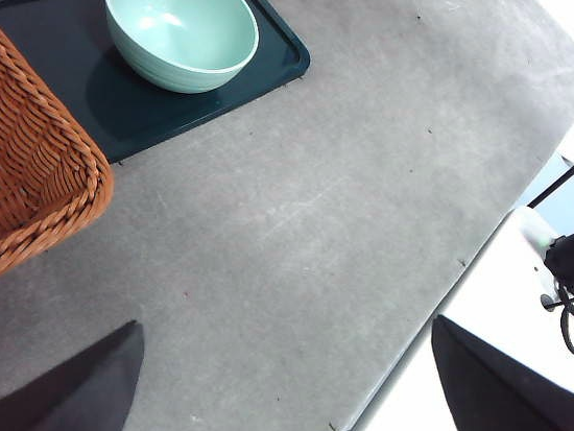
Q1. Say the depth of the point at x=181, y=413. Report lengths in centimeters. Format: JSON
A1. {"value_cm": 30.1}

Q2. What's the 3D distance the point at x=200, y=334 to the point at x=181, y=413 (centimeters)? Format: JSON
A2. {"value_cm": 5.2}

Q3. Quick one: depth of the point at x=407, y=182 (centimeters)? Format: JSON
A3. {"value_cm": 49.1}

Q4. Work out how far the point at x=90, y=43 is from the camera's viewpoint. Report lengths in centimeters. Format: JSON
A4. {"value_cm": 39.2}

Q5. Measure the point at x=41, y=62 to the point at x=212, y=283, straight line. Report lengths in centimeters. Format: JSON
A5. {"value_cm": 21.3}

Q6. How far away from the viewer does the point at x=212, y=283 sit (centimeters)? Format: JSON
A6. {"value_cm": 34.8}

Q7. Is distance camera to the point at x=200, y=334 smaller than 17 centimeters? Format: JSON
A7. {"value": false}

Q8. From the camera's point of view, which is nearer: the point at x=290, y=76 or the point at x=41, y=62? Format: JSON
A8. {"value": "point at x=41, y=62"}

